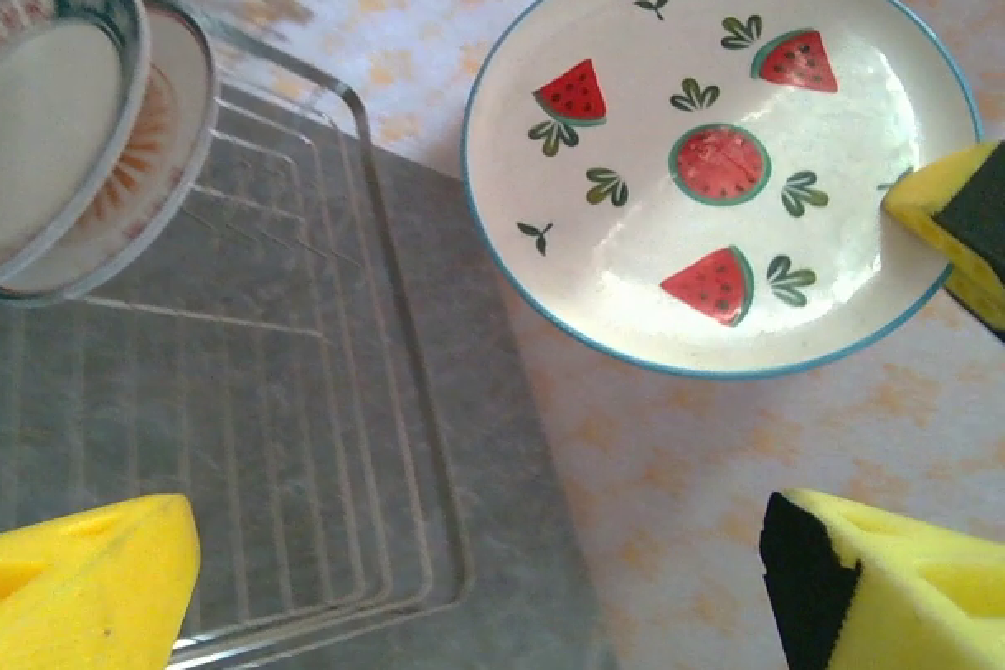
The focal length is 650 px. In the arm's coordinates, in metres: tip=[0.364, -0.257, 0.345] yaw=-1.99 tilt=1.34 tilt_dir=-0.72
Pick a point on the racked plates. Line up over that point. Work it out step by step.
Racked plates: at (48, 136)
Where the gripper would land: below the picture
Offset right in the picture ≈ -0.068 m
Offset up in the picture ≈ 0.223 m
Picture right, in the arm's axes = (cos(yaw), sin(yaw)) = (cos(-1.99), sin(-1.99)) = (-0.407, -0.913)
Picture up, in the arm's axes = (-sin(yaw), cos(yaw)) = (0.913, -0.407)
Move = offset right × picture right + offset up × picture up = -0.068 × (-0.407, -0.913) + 0.223 × (0.913, -0.407) = (0.231, -0.029) m
New position = tip + move = (0.364, -0.257) + (0.231, -0.029) = (0.595, -0.286) m
Length of the move = √(0.231² + (-0.029)²) = 0.233 m
Already lined up (within 0.02 m)? 0.233 ≥ 0.02, so no
